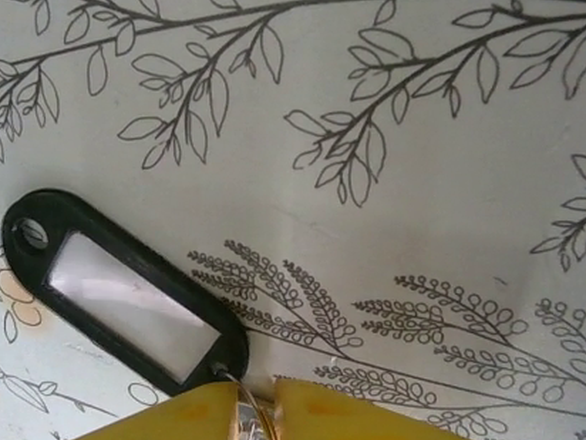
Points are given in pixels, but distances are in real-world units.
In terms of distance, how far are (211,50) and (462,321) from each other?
5.1cm

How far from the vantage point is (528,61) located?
62 millimetres

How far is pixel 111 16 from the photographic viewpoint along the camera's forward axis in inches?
2.84

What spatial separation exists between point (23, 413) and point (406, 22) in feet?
0.379

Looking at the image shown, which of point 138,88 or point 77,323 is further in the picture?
point 77,323

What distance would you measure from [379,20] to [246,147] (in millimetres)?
24

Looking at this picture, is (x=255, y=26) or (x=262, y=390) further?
(x=262, y=390)

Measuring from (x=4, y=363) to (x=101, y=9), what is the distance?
8.2cm

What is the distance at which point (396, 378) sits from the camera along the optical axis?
0.288ft

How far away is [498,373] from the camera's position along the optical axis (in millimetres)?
82

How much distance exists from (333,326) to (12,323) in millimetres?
67

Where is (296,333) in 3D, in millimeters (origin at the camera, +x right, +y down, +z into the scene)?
(0, 18, 89)

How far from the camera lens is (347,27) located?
2.57 inches

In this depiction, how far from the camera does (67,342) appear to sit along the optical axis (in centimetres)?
10.6

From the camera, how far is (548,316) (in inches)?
3.00

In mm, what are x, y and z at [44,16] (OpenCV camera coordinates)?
(-35, -29, 75)

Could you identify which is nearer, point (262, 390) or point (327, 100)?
point (327, 100)

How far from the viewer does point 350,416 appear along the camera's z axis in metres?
0.077

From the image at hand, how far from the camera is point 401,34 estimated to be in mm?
64

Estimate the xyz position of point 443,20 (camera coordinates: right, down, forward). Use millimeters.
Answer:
(17, -22, 62)
